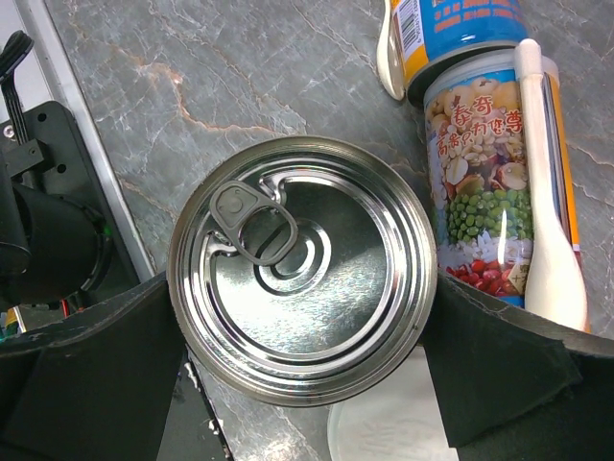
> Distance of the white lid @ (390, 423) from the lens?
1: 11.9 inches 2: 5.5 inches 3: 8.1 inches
3
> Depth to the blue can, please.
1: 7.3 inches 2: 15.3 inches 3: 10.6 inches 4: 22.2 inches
1
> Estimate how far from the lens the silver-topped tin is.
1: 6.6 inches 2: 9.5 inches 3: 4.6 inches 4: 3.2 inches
3
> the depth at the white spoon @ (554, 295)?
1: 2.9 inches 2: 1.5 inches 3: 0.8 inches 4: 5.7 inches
4
